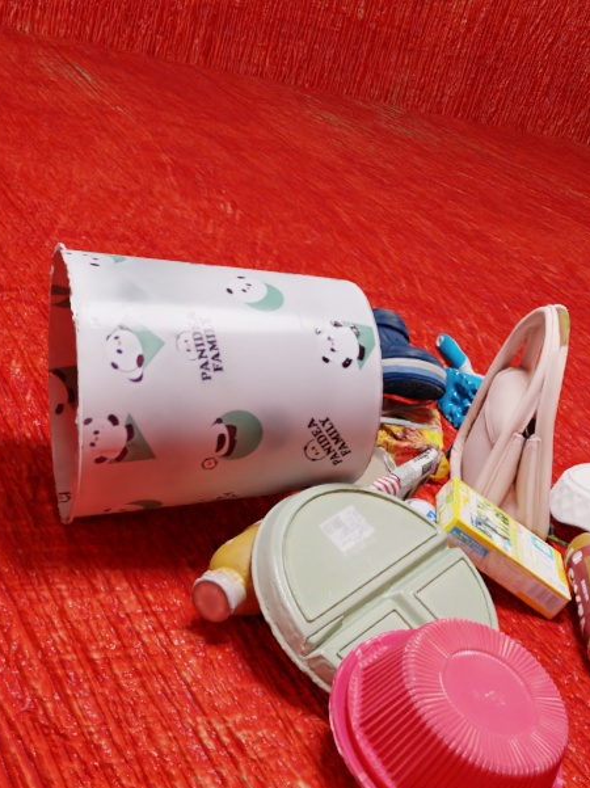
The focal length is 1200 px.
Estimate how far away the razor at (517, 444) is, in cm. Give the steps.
Opposite edges: (448, 460), (553, 444)
True size parallel to the image plane: about 12.2 cm
Apparent size = sqrt((553 - 448)^2 + (460 - 444)^2) = 106 px
Distance from the camera = focal length * true size / apparent size = 1200 * 12.2 / 106 = 138.1 cm
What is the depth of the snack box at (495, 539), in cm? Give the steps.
Opposite edges: (435, 500), (570, 598)
True size parallel to the image plane: about 15.7 cm
Apparent size = sqrt((570 - 435)^2 + (598 - 500)^2) = 167 px
Distance from the camera = focal length * true size / apparent size = 1200 * 15.7 / 167 = 112.8 cm
